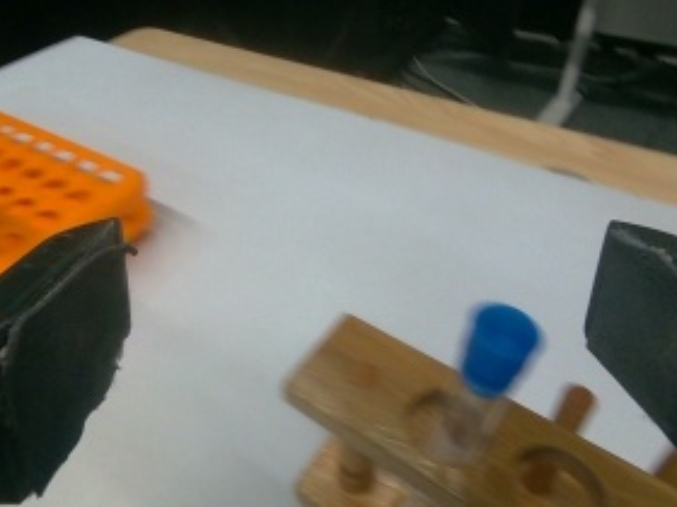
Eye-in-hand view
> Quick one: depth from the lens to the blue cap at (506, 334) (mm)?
119 millimeters
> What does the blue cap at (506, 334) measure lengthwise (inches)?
0.8 inches
